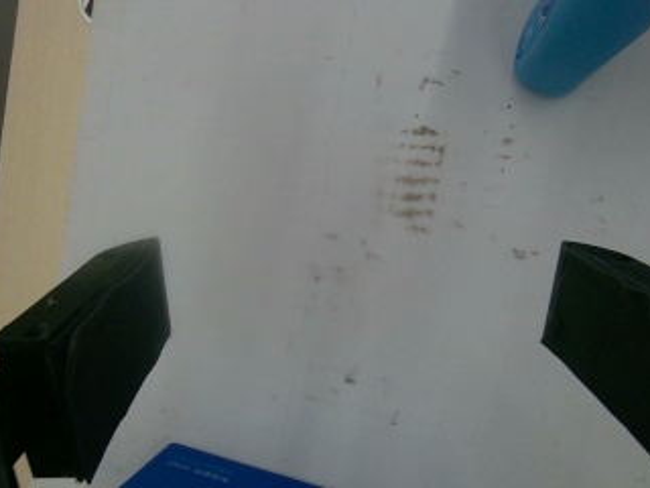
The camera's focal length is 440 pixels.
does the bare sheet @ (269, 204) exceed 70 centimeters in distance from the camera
nope
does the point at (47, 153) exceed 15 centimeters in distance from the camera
yep
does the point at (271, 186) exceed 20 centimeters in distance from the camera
yep
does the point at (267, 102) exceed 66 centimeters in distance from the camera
nope
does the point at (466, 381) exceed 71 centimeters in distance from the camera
nope
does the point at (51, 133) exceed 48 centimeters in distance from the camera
nope
